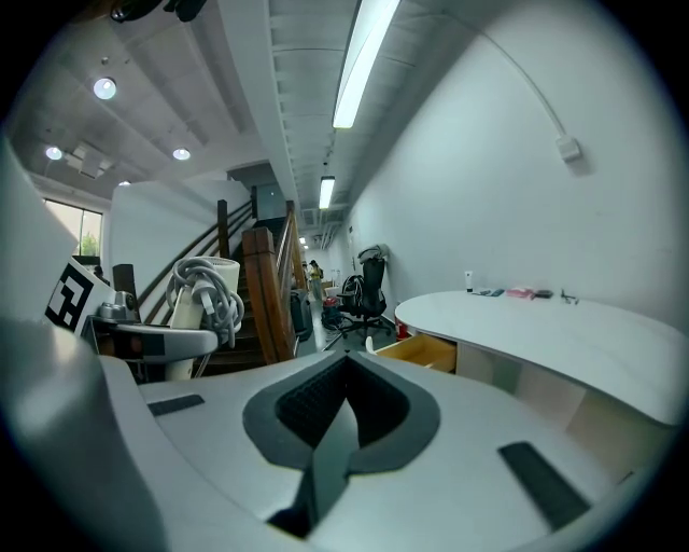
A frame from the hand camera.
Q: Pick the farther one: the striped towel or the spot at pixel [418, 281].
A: There isn't a striped towel in this view.
